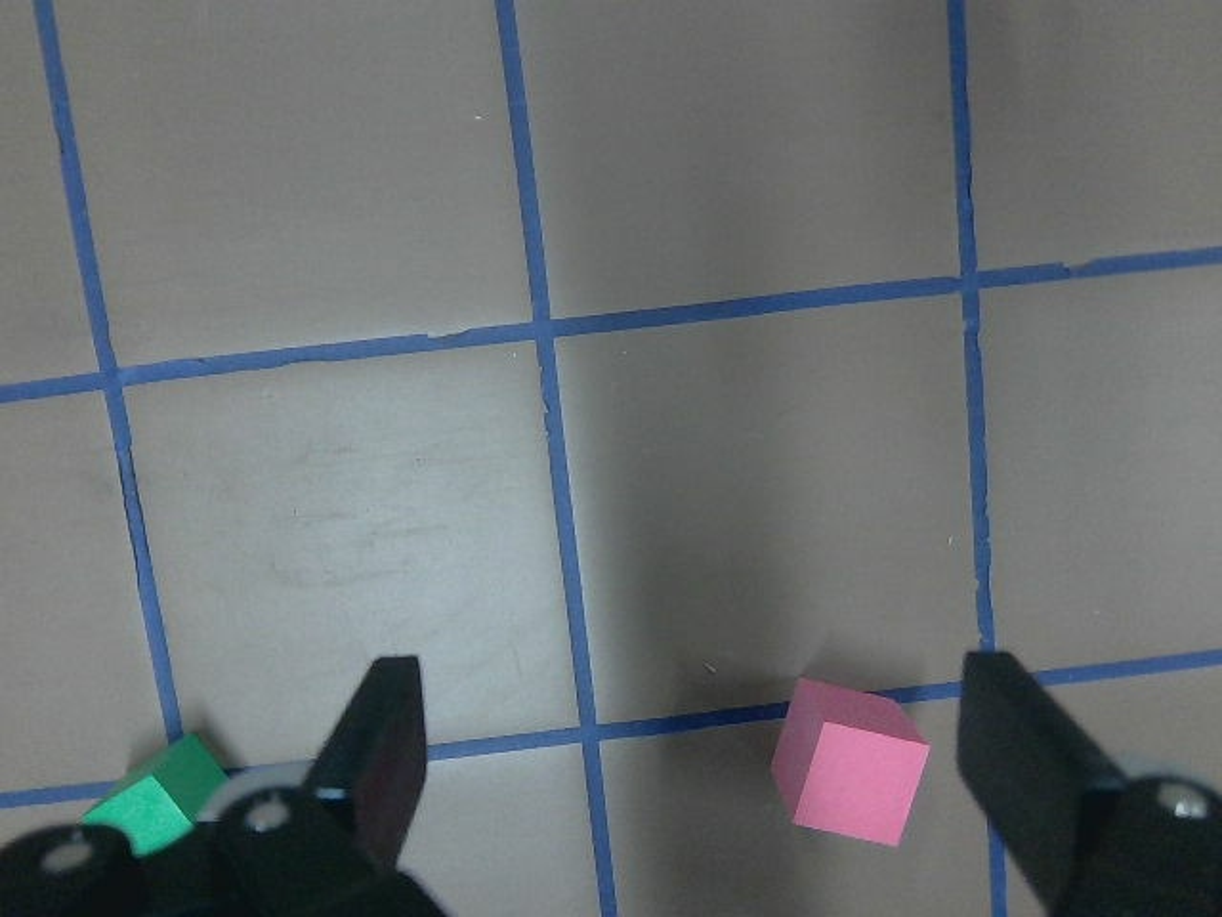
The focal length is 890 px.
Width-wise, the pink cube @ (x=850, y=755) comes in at 8 cm.
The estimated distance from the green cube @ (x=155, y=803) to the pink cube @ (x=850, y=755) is 37 cm.
